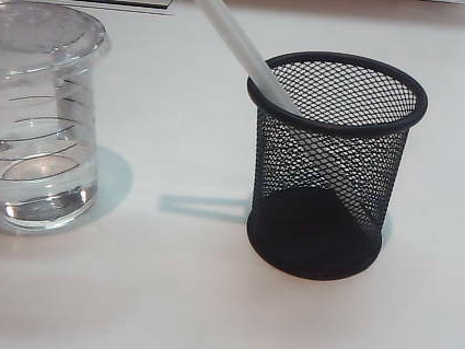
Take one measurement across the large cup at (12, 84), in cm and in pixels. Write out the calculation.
Real size ≈ 12.1 cm
Opposite edges: (12, 2), (12, 223)
Size in pixels = 223 - 2 = 221 px
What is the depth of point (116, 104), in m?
0.419
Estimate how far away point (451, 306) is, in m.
0.274
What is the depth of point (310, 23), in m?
0.614
